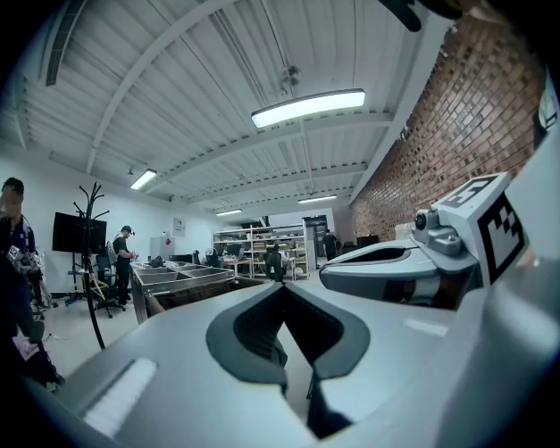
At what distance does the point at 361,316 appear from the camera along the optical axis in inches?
2.21

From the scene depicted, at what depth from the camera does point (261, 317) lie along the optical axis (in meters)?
0.079

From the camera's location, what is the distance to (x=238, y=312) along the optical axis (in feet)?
0.212

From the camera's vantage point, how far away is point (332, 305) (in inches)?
2.69

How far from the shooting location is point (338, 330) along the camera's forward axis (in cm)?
5.4

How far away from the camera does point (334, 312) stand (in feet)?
0.202

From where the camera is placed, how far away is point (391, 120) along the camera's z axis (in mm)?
1468
